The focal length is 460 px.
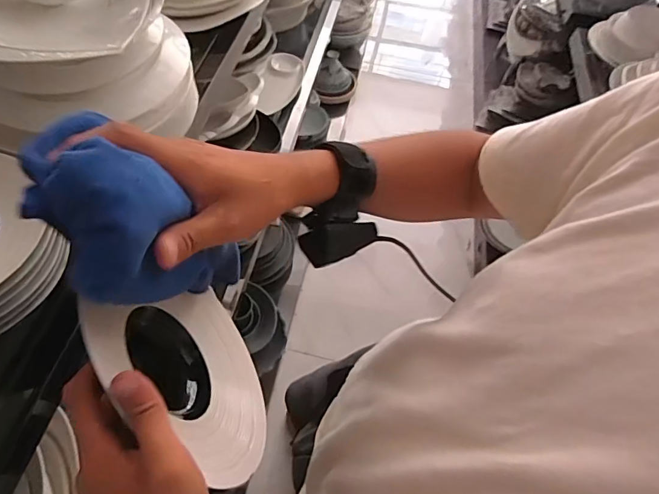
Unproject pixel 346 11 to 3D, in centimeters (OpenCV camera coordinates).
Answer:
(6.6, -108.1, 212.5)

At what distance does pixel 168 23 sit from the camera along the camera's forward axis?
0.69 metres

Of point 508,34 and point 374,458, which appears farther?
point 508,34

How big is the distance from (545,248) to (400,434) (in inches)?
5.87

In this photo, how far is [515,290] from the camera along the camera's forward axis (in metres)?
0.28

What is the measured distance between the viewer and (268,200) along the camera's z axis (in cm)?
29.8

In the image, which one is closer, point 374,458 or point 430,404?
point 430,404

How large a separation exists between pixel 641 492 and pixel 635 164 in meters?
0.15

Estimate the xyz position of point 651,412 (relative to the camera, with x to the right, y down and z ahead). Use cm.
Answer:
(11.6, 6.0, 18.5)

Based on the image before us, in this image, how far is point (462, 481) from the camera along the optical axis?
248mm

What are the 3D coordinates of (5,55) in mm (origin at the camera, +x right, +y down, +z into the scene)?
(-324, -192, 428)

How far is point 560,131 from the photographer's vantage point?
333 millimetres

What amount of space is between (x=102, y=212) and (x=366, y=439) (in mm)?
254

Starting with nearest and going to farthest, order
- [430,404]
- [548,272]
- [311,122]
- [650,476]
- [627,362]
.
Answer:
[650,476], [627,362], [548,272], [430,404], [311,122]

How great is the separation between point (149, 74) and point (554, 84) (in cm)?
172.9

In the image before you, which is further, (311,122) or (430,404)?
(311,122)

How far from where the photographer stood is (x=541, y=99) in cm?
194.2

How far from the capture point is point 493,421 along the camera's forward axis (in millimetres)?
249

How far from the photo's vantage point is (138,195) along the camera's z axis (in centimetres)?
21.5

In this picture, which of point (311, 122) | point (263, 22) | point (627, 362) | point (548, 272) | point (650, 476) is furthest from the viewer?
point (311, 122)

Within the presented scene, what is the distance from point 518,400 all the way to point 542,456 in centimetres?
3.1

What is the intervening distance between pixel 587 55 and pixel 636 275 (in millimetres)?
1654

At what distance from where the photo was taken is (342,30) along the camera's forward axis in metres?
2.17
